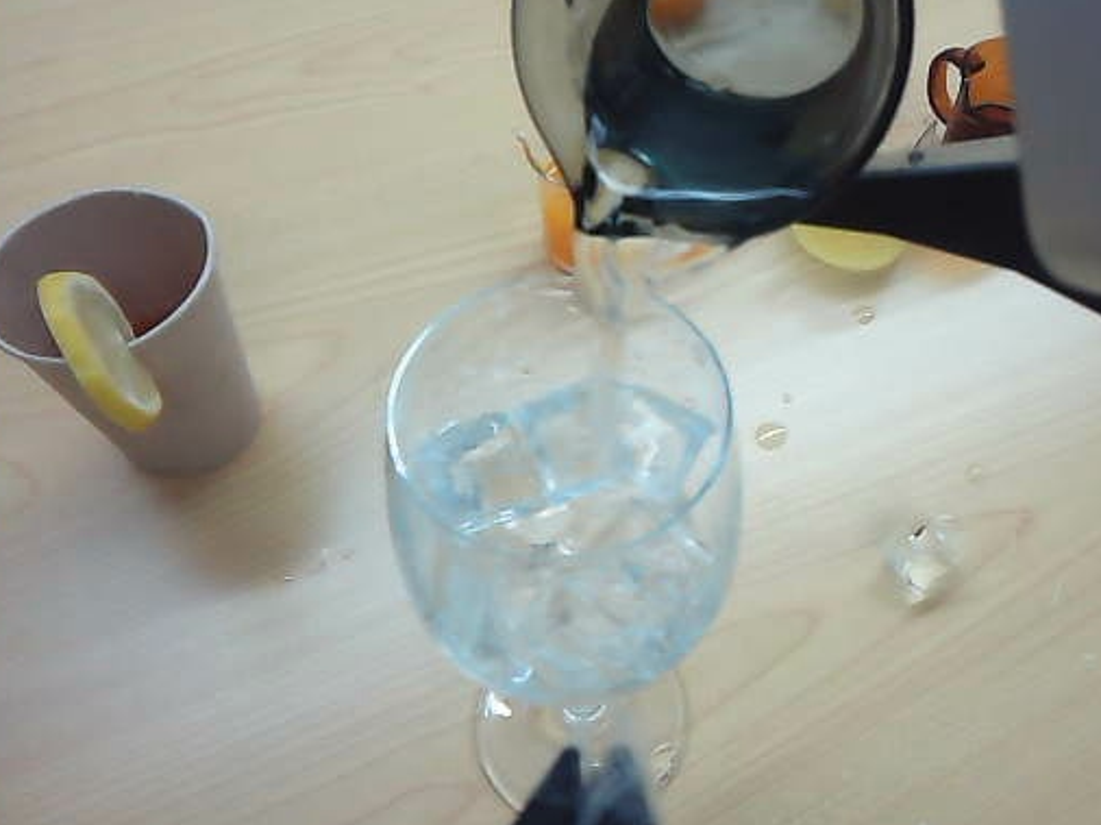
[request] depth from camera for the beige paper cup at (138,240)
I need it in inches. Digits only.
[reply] 14.3
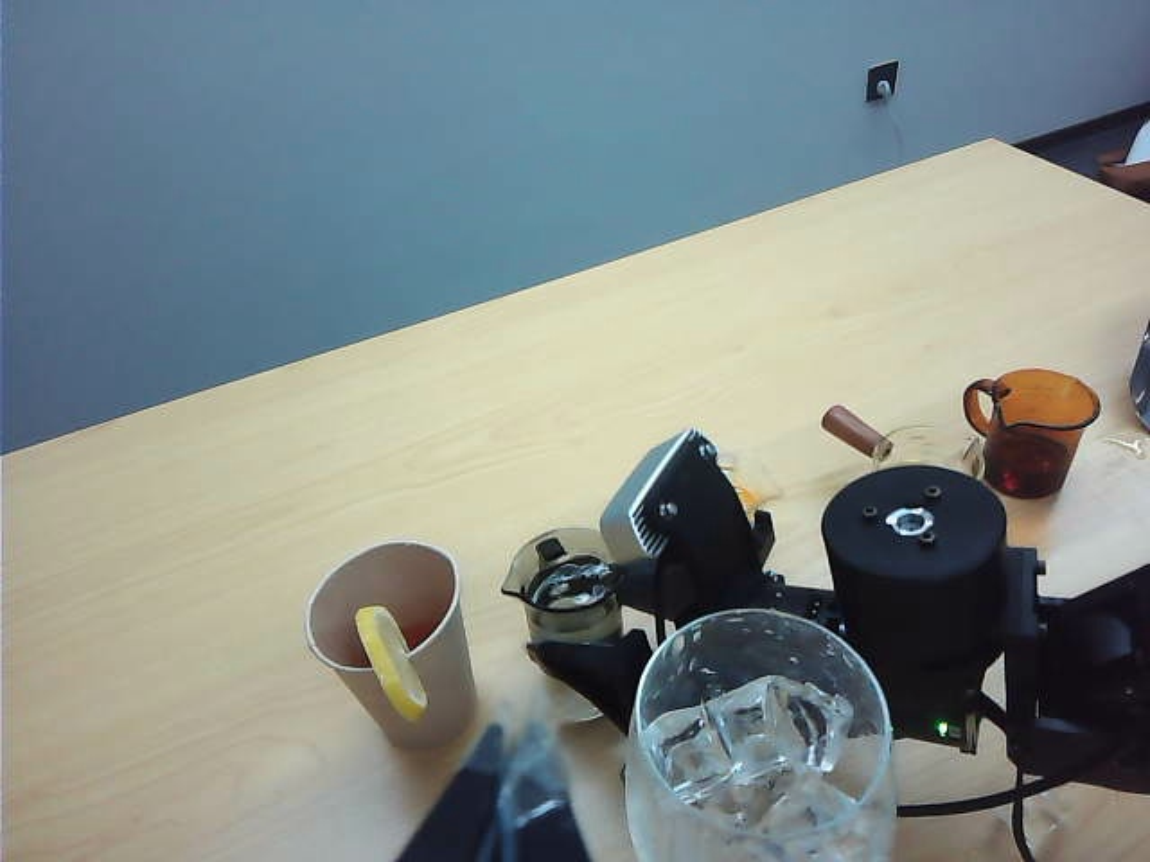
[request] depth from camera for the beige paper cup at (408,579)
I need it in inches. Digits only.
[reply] 16.8
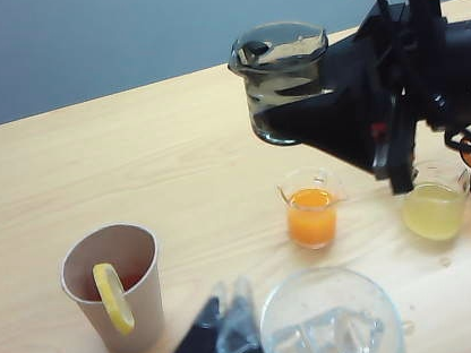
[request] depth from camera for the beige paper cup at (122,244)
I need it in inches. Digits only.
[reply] 17.3
